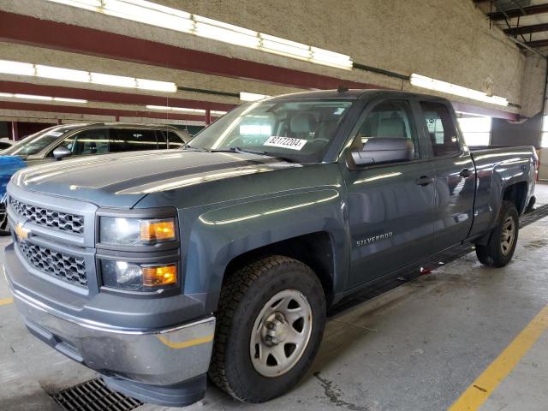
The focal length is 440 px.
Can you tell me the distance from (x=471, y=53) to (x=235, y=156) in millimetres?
14521

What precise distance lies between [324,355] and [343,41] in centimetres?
865

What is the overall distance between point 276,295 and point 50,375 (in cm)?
157

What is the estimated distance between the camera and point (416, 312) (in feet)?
12.1

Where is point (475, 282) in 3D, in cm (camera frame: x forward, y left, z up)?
(452, -209, -79)

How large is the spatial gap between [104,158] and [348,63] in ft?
28.4

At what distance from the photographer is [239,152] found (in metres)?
2.91

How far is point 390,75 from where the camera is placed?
1158 cm

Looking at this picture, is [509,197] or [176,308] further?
[509,197]

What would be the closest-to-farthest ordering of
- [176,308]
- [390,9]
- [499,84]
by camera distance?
[176,308] < [390,9] < [499,84]

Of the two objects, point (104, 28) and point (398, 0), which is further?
point (398, 0)

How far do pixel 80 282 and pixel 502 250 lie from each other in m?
4.48

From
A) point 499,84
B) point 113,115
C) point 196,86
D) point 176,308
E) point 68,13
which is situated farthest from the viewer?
point 113,115

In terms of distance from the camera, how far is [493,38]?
16.3 metres

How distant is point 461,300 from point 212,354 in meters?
2.77

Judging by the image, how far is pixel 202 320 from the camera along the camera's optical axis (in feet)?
6.34

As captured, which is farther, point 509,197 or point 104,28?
point 104,28

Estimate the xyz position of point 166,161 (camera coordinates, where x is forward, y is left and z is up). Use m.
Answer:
(2.54, 0.62, 0.26)

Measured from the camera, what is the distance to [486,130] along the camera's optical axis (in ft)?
86.4

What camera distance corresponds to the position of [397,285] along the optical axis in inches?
173

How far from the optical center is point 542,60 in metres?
21.4

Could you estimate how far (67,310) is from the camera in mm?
1968

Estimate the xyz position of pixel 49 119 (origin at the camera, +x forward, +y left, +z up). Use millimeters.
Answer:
(28062, 14455, 5534)
